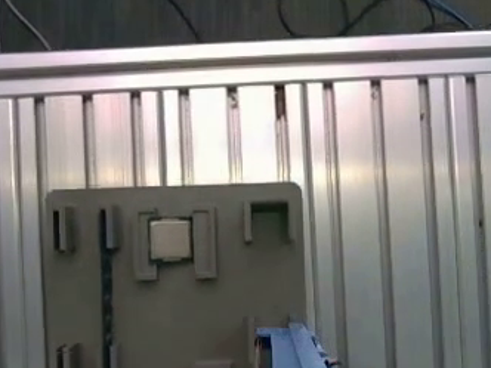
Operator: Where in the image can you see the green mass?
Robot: No green mass in this image.
Operator: Find a grey fixture plate and give the pixel.
Robot: [179, 309]
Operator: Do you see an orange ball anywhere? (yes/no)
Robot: No.
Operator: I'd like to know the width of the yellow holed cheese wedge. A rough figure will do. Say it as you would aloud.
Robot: Not visible.
Operator: I need the width of the small square chip. A rough figure will do. Say it as you would aloud.
Robot: Three centimetres.
